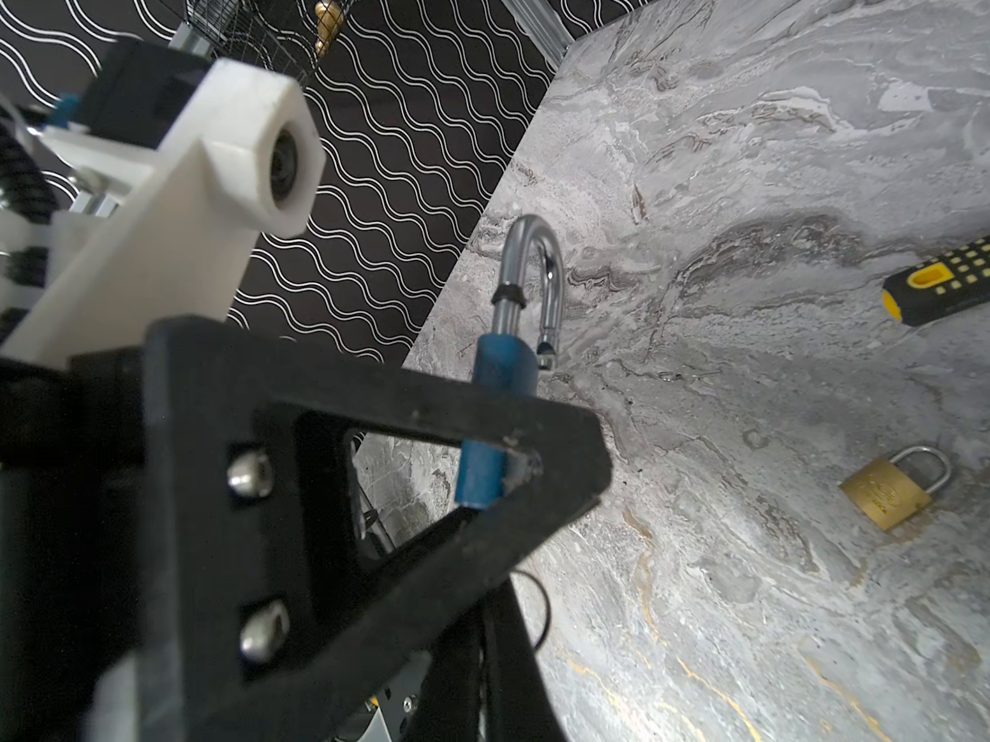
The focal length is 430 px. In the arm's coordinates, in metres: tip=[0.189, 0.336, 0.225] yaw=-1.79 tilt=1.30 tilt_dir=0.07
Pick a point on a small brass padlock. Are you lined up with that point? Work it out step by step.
Small brass padlock: pixel (879, 488)
Where the gripper would land if lowered straight down: (477, 592)
Gap right in the image ≈ 0.072 m
Gap up in the image ≈ 0.061 m
Image right, in the arm's axes = (cos(yaw), sin(yaw)) = (cos(-1.79), sin(-1.79)) = (-0.217, -0.976)
Image up, in the arm's axes = (-sin(yaw), cos(yaw)) = (0.976, -0.217)
Move = gap right × image right + gap up × image up = 0.072 × (-0.217, -0.976) + 0.061 × (0.976, -0.217) = (0.044, -0.084) m
New position = tip + move = (0.189, 0.336) + (0.044, -0.084) = (0.233, 0.252) m
Distance to move = √(0.044² + (-0.084)²) = 0.095 m
Lined up (within 0.02 m)? 0.095 ≥ 0.02, so no
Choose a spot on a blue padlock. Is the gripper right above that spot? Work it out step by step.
Blue padlock: pixel (509, 363)
Where the gripper would land if lowered straight down: (477, 592)
Gap right in the image ≈ 0.028 m
Gap up in the image ≈ 0.036 m
Image right, in the arm's axes = (cos(yaw), sin(yaw)) = (cos(-1.79), sin(-1.79)) = (-0.217, -0.976)
Image up, in the arm's axes = (-sin(yaw), cos(yaw)) = (0.976, -0.217)
Move = gap right × image right + gap up × image up = 0.028 × (-0.217, -0.976) + 0.036 × (0.976, -0.217) = (0.029, -0.035) m
New position = tip + move = (0.189, 0.336) + (0.029, -0.035) = (0.218, 0.301) m
Distance to move = √(0.029² + (-0.035)²) = 0.045 m
Lined up (within 0.02 m)? 0.045 ≥ 0.02, so no
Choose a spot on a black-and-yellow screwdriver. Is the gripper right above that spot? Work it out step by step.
Black-and-yellow screwdriver: pixel (952, 286)
Where the gripper would land if lowered straight down: (477, 592)
Gap right in the image ≈ 0.138 m
Gap up in the image ≈ 0.129 m
Image right, in the arm's axes = (cos(yaw), sin(yaw)) = (cos(-1.79), sin(-1.79)) = (-0.217, -0.976)
Image up, in the arm's axes = (-sin(yaw), cos(yaw)) = (0.976, -0.217)
Move = gap right × image right + gap up × image up = 0.138 × (-0.217, -0.976) + 0.129 × (0.976, -0.217) = (0.096, -0.163) m
New position = tip + move = (0.189, 0.336) + (0.096, -0.163) = (0.285, 0.173) m
Distance to move = √(0.096² + (-0.163)²) = 0.189 m
Lined up (within 0.02 m)? 0.189 ≥ 0.02, so no
